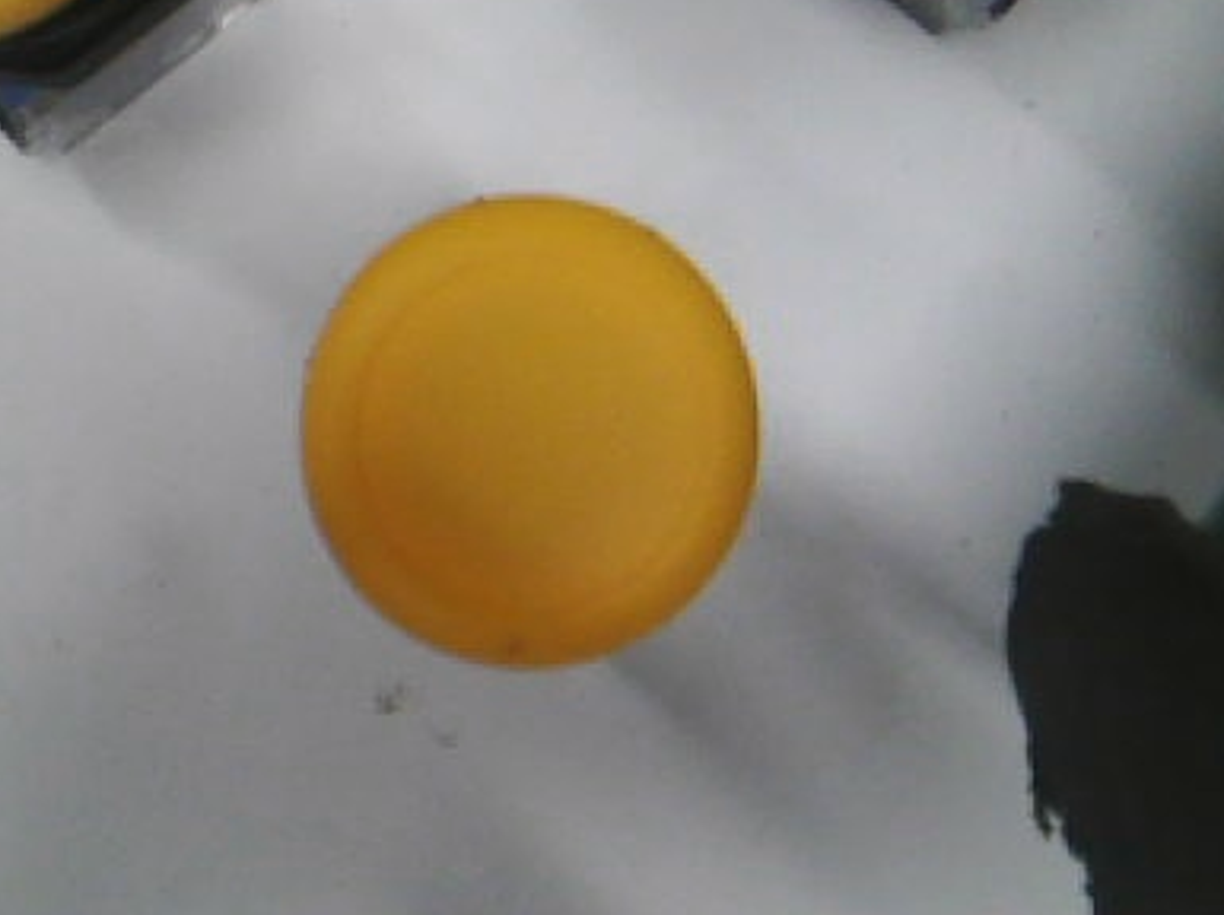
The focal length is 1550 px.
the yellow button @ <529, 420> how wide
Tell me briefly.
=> roughly 37 millimetres
